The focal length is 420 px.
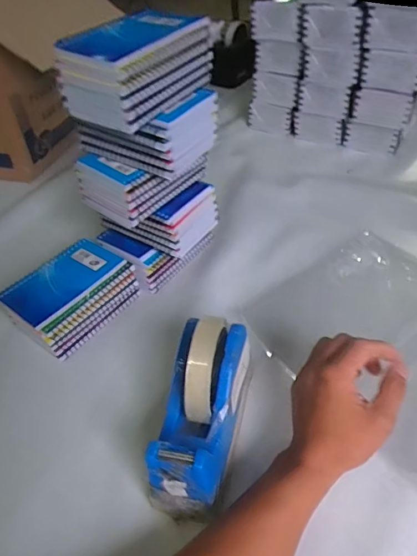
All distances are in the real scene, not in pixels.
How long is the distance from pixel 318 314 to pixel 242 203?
0.817 feet

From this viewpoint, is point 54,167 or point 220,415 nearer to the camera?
point 220,415

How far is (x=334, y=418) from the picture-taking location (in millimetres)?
322

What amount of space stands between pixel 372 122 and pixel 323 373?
546 mm

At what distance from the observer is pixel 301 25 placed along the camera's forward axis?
0.682 meters

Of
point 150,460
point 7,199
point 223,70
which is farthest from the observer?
point 223,70

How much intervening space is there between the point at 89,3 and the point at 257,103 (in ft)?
1.141

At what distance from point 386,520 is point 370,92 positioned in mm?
627

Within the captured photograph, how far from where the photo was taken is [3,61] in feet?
2.222

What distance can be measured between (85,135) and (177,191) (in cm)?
11.8

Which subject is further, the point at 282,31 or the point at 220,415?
the point at 282,31

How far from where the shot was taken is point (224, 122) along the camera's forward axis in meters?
0.926

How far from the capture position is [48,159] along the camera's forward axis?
2.641 ft

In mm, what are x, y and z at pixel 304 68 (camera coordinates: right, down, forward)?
(166, -362, 725)

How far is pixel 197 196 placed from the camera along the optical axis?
499 millimetres

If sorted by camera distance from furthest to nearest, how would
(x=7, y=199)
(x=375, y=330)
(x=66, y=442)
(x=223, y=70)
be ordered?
(x=223, y=70) → (x=7, y=199) → (x=375, y=330) → (x=66, y=442)

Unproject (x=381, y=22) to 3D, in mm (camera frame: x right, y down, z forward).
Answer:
(259, -382, 627)

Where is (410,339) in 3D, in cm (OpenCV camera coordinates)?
(22.5, 6.9, 46.9)

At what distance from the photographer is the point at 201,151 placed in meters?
0.467

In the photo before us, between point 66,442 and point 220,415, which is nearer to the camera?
point 220,415

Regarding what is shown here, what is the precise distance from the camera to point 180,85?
40.9cm

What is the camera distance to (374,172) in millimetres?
731

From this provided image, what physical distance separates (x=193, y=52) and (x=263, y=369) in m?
0.329
